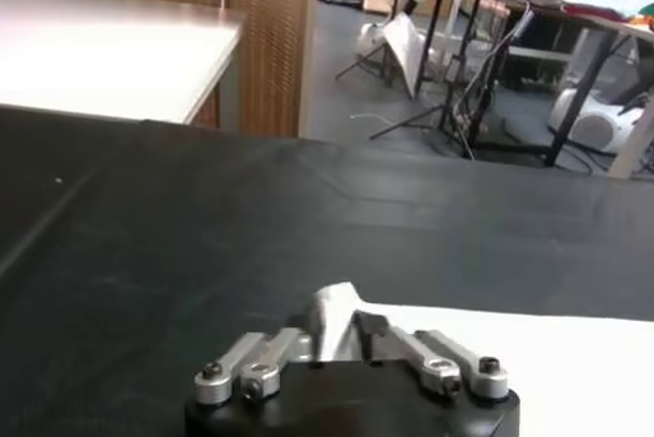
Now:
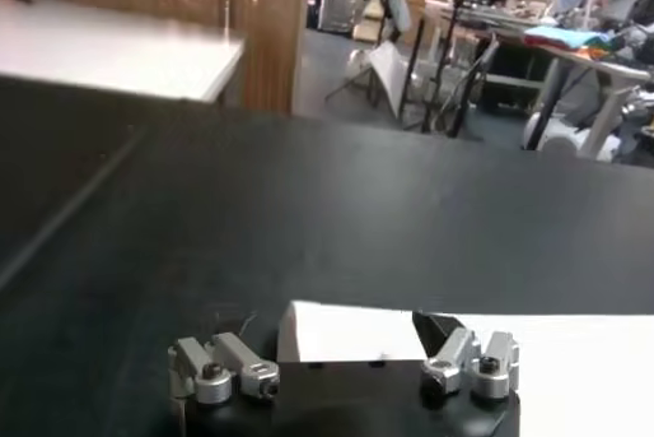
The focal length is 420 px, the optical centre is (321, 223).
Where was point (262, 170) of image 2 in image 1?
[258, 258]
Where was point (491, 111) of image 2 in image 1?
[515, 87]
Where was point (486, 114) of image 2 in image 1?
[510, 90]
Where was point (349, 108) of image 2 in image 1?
[361, 87]
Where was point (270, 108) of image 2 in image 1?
[275, 105]
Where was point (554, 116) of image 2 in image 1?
[589, 94]
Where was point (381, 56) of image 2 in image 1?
[395, 30]
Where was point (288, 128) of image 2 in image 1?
[297, 165]
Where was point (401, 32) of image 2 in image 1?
[417, 2]
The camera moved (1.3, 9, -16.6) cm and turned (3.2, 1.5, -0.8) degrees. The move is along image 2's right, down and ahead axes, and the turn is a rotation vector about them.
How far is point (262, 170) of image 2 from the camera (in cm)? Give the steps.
In image 1: (258, 258)
Lens distortion: small
With the camera's turn undone = (258, 258) rotated by (-3.2, -1.5, 0.8) degrees = (246, 281)
Shift in y = 281 - 170 = 111 px
Pixels from centre = 281 - 223 = 58 px
Depth = (focal length · move down - pixels from centre · move ahead) / shift = (420 · 9 - 58 · (-16.6)) / 111 = (3780 - (-962.8)) / 111 = 4742.8 / 111 = 42.7 cm
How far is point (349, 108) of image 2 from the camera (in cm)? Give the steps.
In image 1: (361, 87)
Lens distortion: small
With the camera's turn undone = (361, 87) rotated by (-3.2, -1.5, 0.8) degrees = (351, 113)
Shift in y = 113 - 108 = 5 px, too small to triangulate
Depth by eye ≈ 322.9 cm
